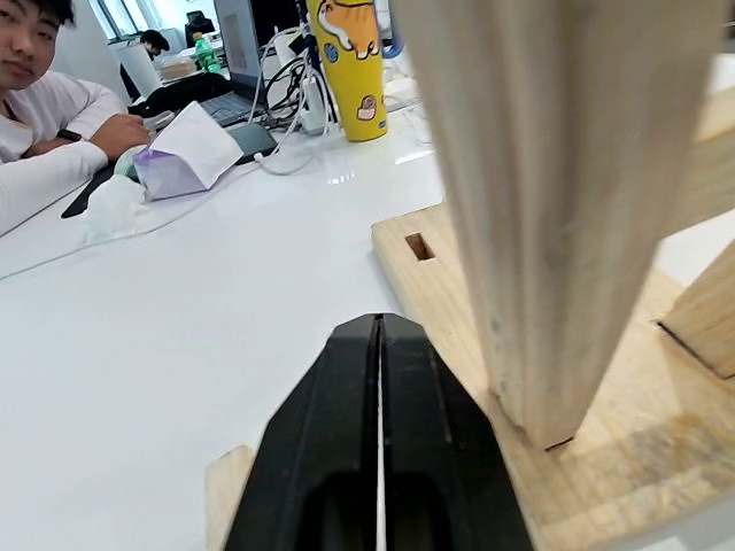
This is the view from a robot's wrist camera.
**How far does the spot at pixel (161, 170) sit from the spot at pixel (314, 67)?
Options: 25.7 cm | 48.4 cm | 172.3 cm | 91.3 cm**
25.7 cm

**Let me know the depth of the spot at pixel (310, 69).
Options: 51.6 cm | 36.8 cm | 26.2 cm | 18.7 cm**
51.6 cm

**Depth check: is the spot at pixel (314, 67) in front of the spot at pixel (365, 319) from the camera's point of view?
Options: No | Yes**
No

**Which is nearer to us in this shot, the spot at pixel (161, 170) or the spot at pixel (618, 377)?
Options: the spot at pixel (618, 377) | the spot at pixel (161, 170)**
the spot at pixel (618, 377)

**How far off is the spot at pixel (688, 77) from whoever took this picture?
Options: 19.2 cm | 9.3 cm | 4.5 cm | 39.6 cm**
4.5 cm

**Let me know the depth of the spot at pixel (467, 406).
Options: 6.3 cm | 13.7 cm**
6.3 cm

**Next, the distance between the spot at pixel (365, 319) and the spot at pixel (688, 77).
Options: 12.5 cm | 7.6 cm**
7.6 cm

